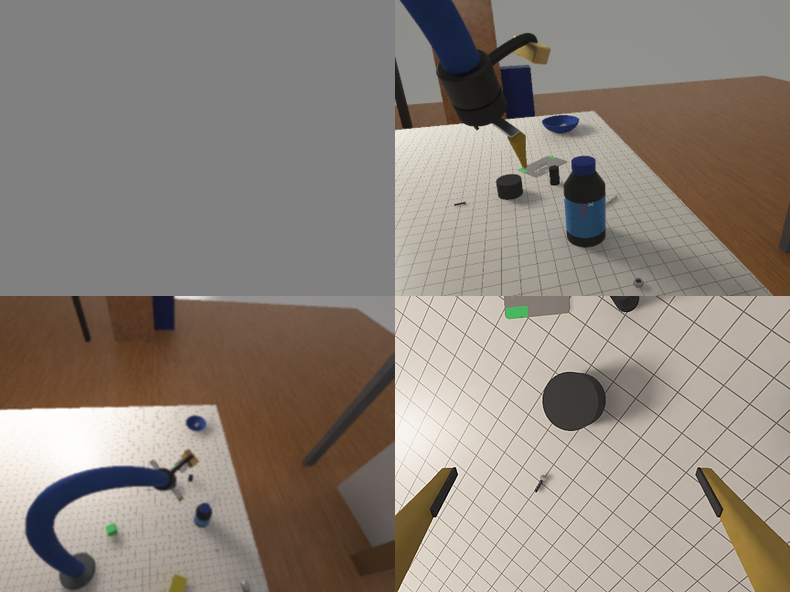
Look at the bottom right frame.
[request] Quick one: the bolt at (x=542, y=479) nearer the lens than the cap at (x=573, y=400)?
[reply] no
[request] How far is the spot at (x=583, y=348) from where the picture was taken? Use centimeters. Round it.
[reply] It's 22 cm away.
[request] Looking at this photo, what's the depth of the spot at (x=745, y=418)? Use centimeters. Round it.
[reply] 20 cm or so.
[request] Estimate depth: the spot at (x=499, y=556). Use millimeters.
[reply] The depth is 278 mm.
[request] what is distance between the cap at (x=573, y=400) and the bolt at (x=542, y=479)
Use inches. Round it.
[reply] Around 3 in, point to point.
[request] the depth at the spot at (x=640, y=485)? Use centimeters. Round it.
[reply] I'd say 23 cm.
